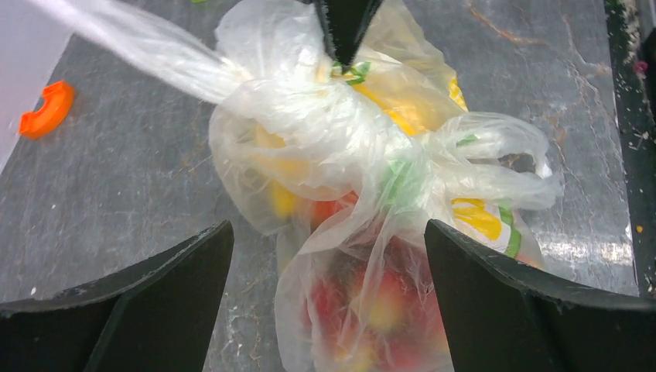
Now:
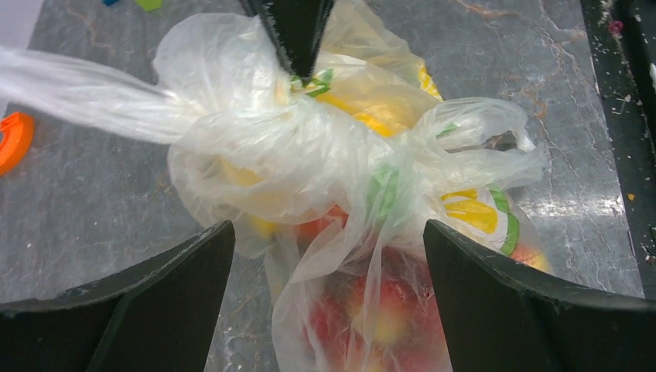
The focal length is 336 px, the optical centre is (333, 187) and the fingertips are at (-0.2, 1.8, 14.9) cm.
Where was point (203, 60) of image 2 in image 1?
[259, 32]
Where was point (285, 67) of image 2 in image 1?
[329, 52]
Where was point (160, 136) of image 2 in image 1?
[209, 95]
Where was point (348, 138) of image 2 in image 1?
[372, 124]
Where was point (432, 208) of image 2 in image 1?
[439, 207]
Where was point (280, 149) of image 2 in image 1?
[310, 122]
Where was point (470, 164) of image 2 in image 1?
[484, 177]
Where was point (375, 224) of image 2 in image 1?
[382, 210]
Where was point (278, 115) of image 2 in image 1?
[315, 91]
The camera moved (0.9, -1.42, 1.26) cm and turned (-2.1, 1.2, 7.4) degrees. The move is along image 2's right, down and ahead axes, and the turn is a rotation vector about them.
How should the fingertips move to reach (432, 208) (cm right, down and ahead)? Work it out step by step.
In image 1: (439, 207)
Lens distortion: small
Corrected for the turn = (439, 207) rotated by (2.1, -1.2, -7.4) degrees = (432, 181)
Disparity in y = 181 − 208 = -27 px
Pixels from centre = 181 − 187 = -6 px
Depth = (focal length × move down − pixels from centre × move ahead) / disparity = (336 × (-1.42) − (-6) × 1.26) / (-27) = (-477.12 − (-7.56)) / (-27) = -469.56 / (-27) = 17.4 cm
Right of the camera = (x − centre x) × depth / focal length = (432 − 333) × 17.4 / 336 = 5.1 cm
Down from the camera = (y − centre y) × depth / focal length = (208 − 187) × 17.4 / 336 = 1.1 cm
From the fingertips = (right, down, depth) − fingertips = (5.1, 1.1, 17.4) − (-0.2, 1.8, 14.9) = (5.3, -0.7, 2.5) cm
Is that point where the fingertips would close? no
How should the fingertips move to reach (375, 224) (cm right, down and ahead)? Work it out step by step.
In image 1: (382, 210)
Lens distortion: small
Corrected for the turn = (382, 210) rotated by (2.1, -1.2, -7.4) degrees = (377, 192)
Disparity in y = 192 − 224 = -32 px
Pixels from centre = 192 − 187 = 5 px
Depth = (focal length × move down − pixels from centre × move ahead) / disparity = (336 × (-1.42) − 5 × 1.26) / (-32) = (-477.12 − 6.3) / (-32) = -483.42 / (-32) = 15.1 cm
Right of the camera = (x − centre x) × depth / focal length = (375 − 333) × 15.1 / 336 = 1.9 cm
Down from the camera = (y − centre y) × depth / focal length = (224 − 187) × 15.1 / 336 = 1.7 cm
From the fingertips = (right, down, depth) − fingertips = (1.9, 1.7, 15.1) − (-0.2, 1.8, 14.9) = (2.1, -0.1, 0.2) cm
Is that point where the fingertips would close? maybe
